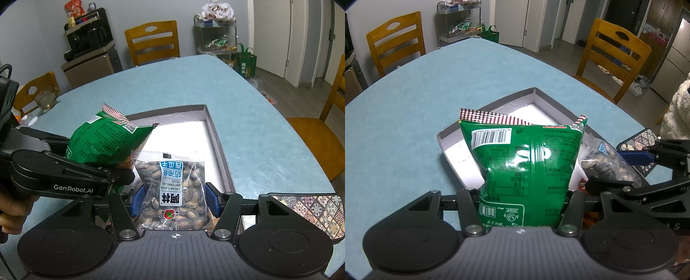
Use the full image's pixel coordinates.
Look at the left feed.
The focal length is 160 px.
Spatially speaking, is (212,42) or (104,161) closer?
(104,161)

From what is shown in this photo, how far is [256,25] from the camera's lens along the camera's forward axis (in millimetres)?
1744

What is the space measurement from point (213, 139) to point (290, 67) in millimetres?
2634

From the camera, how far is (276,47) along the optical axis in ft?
5.746

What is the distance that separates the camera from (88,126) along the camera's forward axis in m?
0.134

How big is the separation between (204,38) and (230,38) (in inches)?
10.22

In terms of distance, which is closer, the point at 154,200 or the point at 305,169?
the point at 154,200

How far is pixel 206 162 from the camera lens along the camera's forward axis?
0.783ft

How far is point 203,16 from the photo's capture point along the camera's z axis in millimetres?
952

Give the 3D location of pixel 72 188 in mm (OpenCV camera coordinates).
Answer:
(-76, 32, 93)

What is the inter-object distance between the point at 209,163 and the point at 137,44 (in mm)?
1273

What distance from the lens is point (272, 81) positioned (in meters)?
1.999

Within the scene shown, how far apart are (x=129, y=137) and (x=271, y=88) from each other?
234.0cm

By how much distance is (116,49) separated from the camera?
3.894 feet

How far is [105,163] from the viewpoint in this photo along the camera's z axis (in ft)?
0.435

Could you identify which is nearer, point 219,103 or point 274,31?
point 219,103

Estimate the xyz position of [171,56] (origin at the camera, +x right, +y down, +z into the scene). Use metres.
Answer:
(-0.054, -0.763, 1.199)
